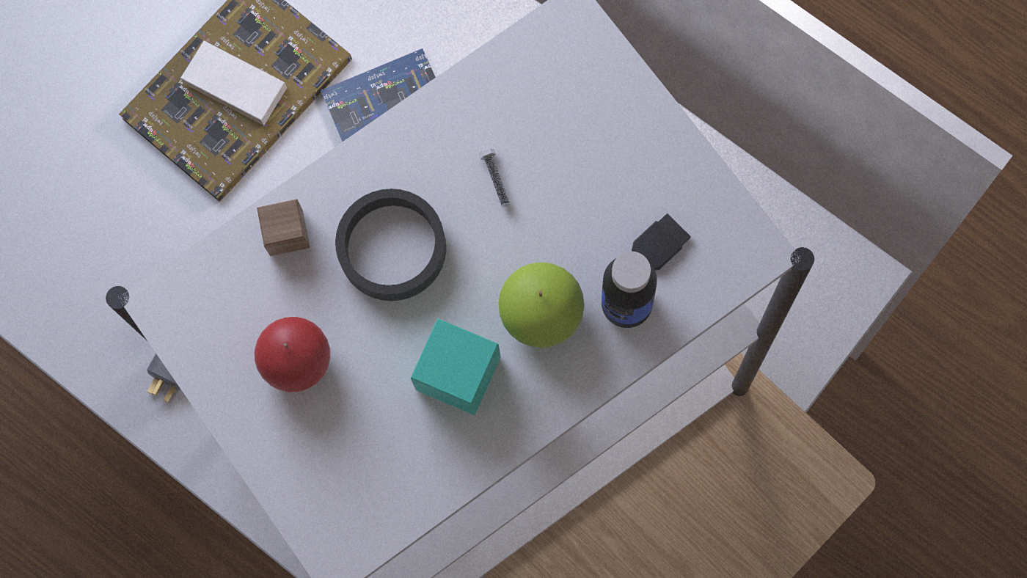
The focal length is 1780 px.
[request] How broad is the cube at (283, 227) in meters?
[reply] 0.04
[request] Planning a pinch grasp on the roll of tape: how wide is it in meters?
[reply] 0.09
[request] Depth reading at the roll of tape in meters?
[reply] 1.51
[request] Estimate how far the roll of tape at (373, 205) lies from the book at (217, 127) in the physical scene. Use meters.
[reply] 0.69
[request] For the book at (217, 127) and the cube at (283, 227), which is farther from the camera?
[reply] book
